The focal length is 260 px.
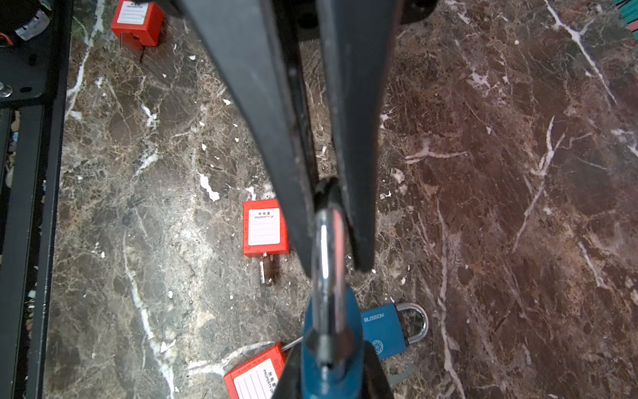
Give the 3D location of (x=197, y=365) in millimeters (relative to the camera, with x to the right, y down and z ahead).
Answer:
(-101, 130, 219)

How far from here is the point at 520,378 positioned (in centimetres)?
21.9

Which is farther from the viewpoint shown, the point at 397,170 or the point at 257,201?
the point at 397,170

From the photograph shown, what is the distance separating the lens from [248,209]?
23.7 cm

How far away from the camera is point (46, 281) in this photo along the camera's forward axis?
0.235 m

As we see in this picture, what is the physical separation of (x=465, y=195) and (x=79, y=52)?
449 millimetres

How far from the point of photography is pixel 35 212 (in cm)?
25.4

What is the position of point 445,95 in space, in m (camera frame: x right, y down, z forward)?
(0.150, -0.114, 0.303)

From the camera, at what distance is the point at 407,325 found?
9.04 inches

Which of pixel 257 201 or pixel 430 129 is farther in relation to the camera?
pixel 430 129

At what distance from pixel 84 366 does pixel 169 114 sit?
225 millimetres

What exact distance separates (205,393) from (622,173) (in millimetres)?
473

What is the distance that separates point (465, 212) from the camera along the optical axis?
0.262m

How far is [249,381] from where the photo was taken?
0.199 m

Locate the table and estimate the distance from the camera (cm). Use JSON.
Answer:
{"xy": [523, 169], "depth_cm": 27.8}

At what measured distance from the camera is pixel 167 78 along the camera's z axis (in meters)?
0.300

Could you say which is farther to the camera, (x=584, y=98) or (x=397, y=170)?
(x=584, y=98)

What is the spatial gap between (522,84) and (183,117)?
1.305 ft
